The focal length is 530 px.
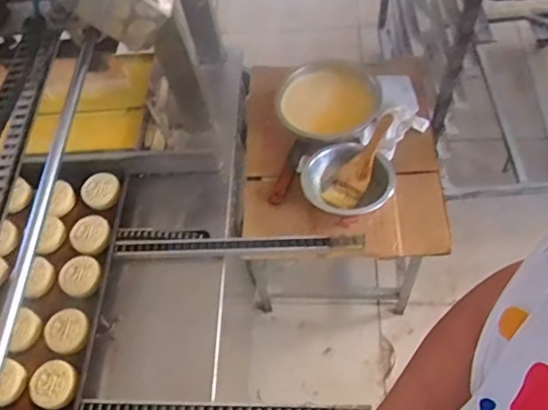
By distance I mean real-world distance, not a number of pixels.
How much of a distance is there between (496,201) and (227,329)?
0.866 metres

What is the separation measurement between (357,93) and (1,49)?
0.775m

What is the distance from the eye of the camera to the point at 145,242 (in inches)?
38.13

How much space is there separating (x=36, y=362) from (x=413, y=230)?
0.740m

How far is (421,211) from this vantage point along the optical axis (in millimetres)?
1111

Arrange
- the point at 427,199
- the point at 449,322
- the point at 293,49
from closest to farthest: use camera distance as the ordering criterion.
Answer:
1. the point at 449,322
2. the point at 427,199
3. the point at 293,49

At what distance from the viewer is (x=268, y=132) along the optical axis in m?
1.253

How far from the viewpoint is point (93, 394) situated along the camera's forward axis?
854mm

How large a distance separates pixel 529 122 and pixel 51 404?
66.00 inches

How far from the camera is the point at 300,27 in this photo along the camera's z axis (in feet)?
6.862

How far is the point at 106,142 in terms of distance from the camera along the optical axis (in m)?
1.082

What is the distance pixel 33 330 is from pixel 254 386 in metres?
0.732

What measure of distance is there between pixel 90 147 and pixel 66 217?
6.17 inches

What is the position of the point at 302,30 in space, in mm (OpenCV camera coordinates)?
(108, -673, 2088)

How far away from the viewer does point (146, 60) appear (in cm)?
109.4

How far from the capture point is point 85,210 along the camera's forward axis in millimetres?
996

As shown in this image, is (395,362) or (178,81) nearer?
(178,81)

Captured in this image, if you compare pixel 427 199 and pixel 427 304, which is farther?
pixel 427 304

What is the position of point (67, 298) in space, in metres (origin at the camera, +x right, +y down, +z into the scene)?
(-0.356, 0.160, 0.900)

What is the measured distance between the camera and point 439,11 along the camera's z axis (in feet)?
4.539

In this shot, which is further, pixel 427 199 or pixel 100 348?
pixel 427 199

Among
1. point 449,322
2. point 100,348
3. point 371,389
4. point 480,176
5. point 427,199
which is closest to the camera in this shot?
point 449,322

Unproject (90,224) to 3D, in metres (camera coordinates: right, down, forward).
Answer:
(-0.331, 0.036, 0.947)
